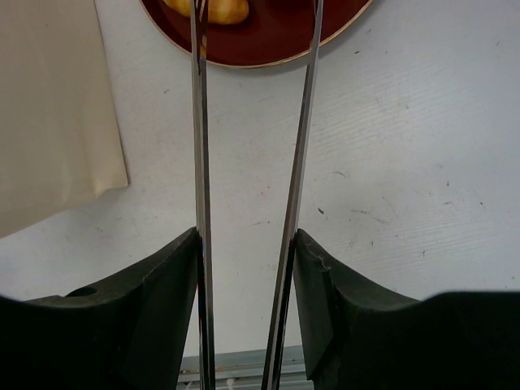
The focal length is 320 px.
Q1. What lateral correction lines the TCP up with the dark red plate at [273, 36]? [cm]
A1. 1.8 centimetres right

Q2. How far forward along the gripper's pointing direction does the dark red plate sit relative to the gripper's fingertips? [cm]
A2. Approximately 26.2 centimetres

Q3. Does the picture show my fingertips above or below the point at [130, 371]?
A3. Above

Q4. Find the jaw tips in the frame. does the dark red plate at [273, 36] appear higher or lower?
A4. Higher

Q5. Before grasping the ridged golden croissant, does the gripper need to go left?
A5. Yes

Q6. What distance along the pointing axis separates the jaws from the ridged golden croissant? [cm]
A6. Approximately 26.4 centimetres

